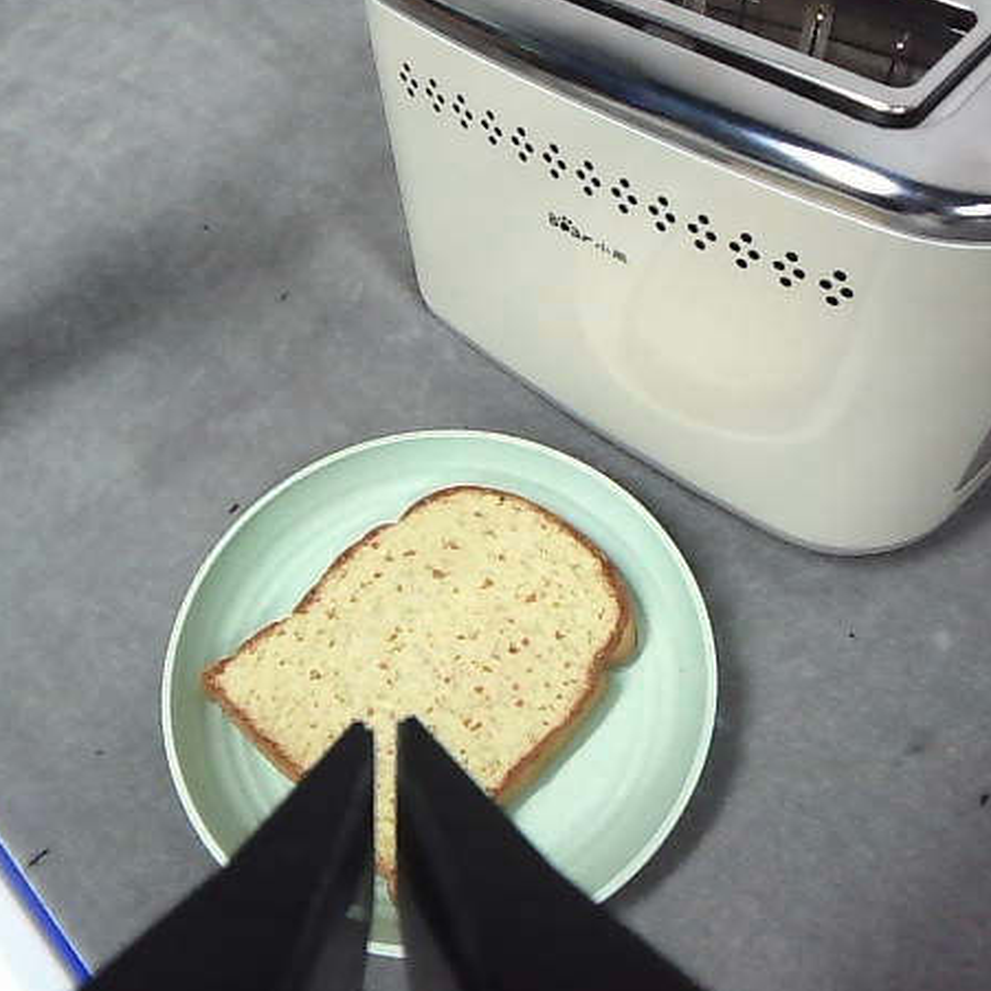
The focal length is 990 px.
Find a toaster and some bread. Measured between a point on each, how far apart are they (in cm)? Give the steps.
Toaster: pixel (750, 223), depth: about 26.6 cm
Bread: pixel (477, 618), depth: about 36.7 cm
Gap in the image plane: about 13.3 cm
Depth gap = 36.7 - 26.6 = 10.1 cm
Straight-line distance = sqrt(gap in the image plane^2 + depth gap^2) = sqrt(13.3^2 + 10.1^2) = 16.7 cm
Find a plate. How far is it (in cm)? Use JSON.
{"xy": [605, 805], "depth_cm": 34.3}
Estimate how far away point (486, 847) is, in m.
0.088
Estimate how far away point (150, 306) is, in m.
0.509
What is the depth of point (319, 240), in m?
0.514
